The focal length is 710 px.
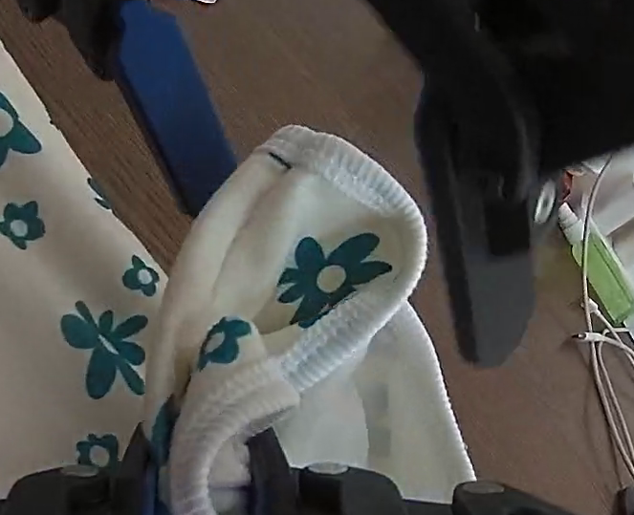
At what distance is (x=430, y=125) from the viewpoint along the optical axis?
9.5cm

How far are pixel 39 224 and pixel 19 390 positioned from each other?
0.183 ft

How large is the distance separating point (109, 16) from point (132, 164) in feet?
0.455

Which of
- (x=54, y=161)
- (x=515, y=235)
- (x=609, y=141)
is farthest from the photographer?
(x=54, y=161)

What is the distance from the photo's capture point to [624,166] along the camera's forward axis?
27.20 inches

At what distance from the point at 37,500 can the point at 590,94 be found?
0.083 m

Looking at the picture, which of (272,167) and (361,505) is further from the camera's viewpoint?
(272,167)

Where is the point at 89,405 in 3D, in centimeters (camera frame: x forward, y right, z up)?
(19.0, -6.3, -4.2)

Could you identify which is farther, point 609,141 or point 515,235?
point 515,235

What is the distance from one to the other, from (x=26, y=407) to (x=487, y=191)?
13.3cm

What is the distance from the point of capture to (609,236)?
0.684 metres

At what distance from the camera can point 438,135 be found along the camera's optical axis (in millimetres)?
95

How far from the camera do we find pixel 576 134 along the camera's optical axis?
3.23 inches

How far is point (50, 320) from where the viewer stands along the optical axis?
0.632ft

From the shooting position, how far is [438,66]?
0.277ft

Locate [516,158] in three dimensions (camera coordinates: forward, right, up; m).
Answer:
(0.087, 0.025, 0.012)

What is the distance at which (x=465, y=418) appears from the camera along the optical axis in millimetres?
351

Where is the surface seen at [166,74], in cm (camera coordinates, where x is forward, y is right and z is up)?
(14.6, -3.1, 3.9)

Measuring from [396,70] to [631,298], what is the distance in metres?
0.322

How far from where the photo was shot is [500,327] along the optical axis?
11.7 cm

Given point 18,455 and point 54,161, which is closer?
point 18,455

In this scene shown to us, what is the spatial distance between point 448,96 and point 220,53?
0.303 metres

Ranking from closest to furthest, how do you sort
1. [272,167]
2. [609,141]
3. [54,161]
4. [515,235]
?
[609,141] < [515,235] < [272,167] < [54,161]
